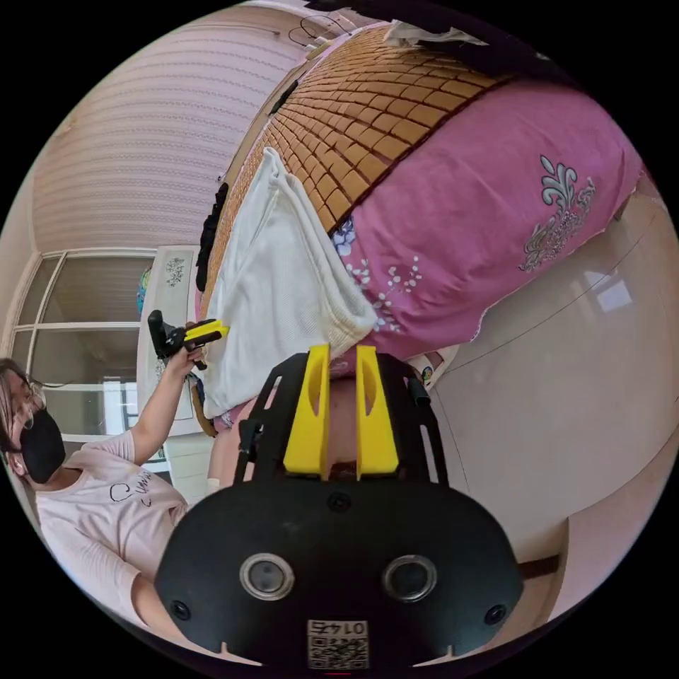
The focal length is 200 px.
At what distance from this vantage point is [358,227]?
0.15m

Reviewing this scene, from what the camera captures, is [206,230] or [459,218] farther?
[206,230]

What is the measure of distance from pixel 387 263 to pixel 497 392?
1.735 feet

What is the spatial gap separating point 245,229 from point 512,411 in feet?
2.63

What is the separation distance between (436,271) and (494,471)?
0.64 meters

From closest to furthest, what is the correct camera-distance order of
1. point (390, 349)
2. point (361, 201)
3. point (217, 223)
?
point (361, 201)
point (390, 349)
point (217, 223)

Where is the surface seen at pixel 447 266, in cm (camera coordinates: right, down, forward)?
(7.7, -5.7, 12.3)

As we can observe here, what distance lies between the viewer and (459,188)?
9.0 centimetres

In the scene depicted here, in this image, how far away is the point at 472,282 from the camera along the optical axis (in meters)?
0.13

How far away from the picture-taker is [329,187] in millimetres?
168

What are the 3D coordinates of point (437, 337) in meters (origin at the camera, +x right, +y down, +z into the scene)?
(0.108, -0.010, 0.205)

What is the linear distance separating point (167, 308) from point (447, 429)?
81.13 inches

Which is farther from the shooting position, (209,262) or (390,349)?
(209,262)

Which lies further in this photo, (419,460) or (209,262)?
(209,262)

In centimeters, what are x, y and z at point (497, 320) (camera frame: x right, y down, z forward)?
(42.9, -6.9, 43.7)

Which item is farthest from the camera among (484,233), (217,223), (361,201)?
(217,223)

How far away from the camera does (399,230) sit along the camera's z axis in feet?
0.41

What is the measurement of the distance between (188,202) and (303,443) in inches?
90.63

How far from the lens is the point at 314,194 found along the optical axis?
0.19 metres

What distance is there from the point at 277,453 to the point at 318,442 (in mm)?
15

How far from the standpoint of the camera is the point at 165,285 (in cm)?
135.6

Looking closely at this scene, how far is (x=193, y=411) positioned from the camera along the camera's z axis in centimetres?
114.9

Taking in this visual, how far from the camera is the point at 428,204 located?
4.18 inches
